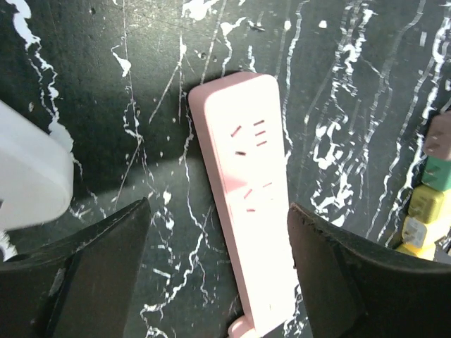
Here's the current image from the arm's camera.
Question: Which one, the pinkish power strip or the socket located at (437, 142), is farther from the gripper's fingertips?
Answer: socket

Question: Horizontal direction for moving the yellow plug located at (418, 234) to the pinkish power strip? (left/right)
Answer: left

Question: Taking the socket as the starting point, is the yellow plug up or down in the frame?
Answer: down

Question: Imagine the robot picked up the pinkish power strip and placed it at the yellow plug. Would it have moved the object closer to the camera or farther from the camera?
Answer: farther

